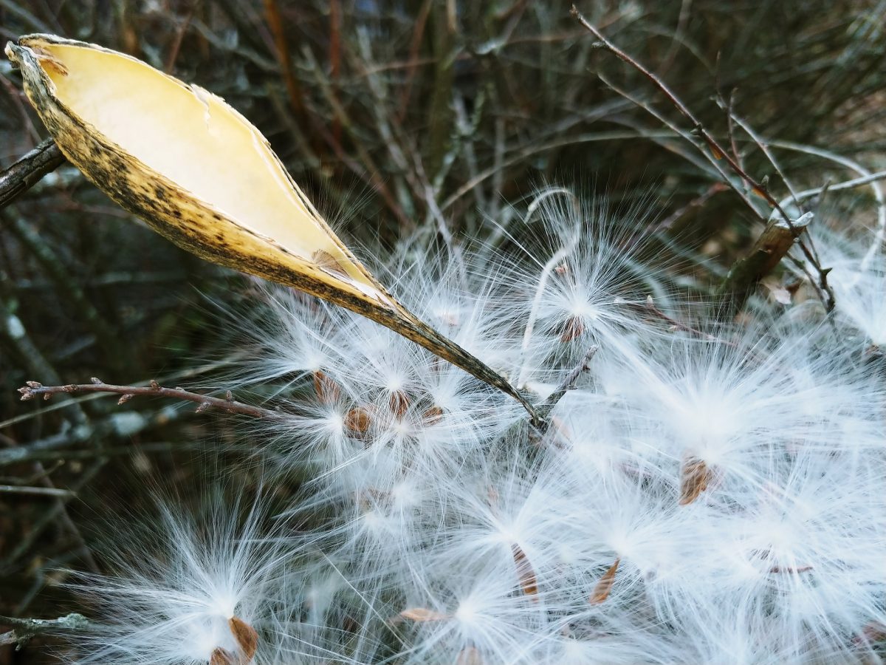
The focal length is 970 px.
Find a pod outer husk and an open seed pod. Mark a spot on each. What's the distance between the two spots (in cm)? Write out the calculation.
Pod outer husk: at (214, 222), depth ≈ 15.3 cm
Open seed pod: at (204, 180), depth ≈ 16.8 cm
Difference across the image ≈ 1.0 cm
Depth difference = 16.8 - 15.3 = 1.5 cm
Total distance = √(difference across the image² + depth difference²) = √(1.0² + 1.5²) = 1.8 cm
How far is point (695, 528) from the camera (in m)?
0.181
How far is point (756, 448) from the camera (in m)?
0.192
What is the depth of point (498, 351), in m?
0.206
